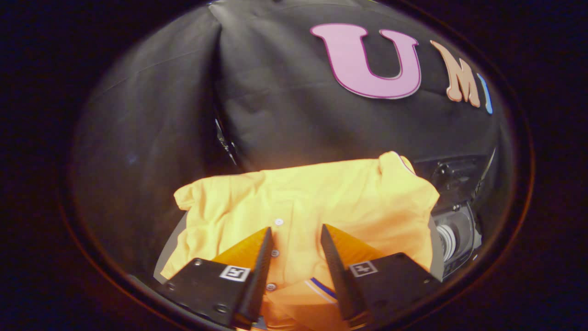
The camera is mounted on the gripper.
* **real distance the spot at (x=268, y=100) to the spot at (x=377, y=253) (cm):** 46.4
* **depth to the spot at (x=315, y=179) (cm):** 21.0
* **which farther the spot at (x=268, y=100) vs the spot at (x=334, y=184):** spot at (x=268, y=100)
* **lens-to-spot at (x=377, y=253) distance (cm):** 7.7
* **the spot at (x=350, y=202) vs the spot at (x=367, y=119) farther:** spot at (x=367, y=119)
